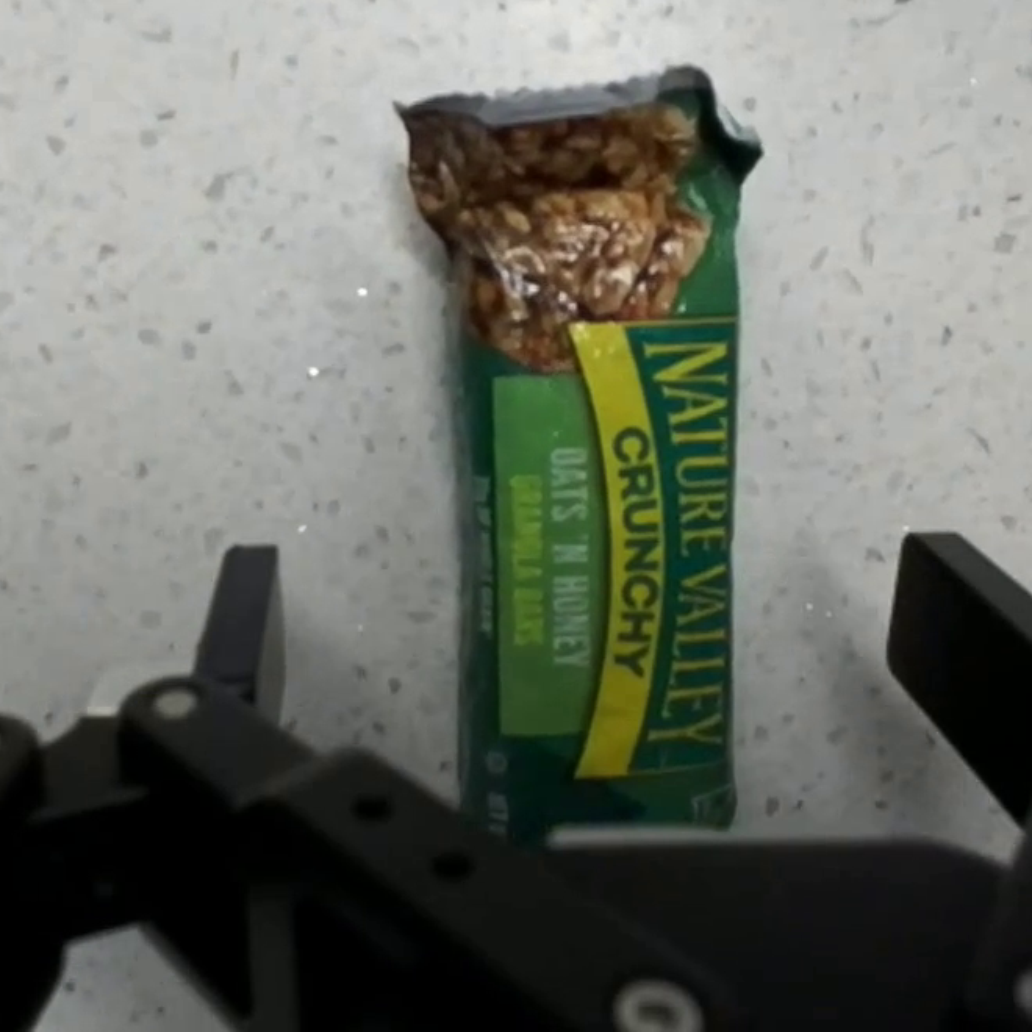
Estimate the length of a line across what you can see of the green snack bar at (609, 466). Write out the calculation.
Actual span ≈ 10.6 cm
Endpoints: (575, 90), (642, 820)
Span in pixels = sqrt((642 - 575)^2 + (820 - 90)^2) = 733 px
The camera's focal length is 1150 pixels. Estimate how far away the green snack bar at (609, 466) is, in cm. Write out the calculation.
Depth = focal length * actual span / span in pixels = 1150 * 10.6 / 733 = 16.6 cm
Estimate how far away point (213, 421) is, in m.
0.181
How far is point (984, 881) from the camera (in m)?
0.090
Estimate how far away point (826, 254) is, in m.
0.180
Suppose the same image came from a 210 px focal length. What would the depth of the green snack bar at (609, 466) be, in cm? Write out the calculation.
Depth = focal length * actual span / span in pixels = 210 * 10.6 / 733 = 3.0 cm
